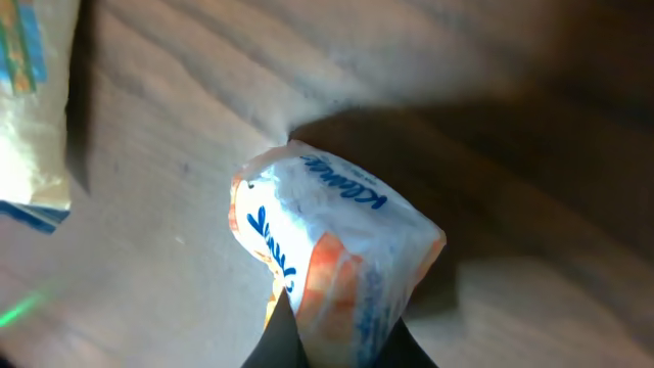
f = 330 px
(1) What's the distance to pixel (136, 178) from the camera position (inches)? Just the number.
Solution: 5.1
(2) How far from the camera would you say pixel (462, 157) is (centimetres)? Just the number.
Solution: 7.8
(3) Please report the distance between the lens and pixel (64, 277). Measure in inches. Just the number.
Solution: 7.7
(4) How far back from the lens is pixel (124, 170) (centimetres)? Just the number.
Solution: 13.0
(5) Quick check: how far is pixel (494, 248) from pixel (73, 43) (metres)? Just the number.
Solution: 0.147
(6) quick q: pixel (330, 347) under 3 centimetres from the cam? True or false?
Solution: false
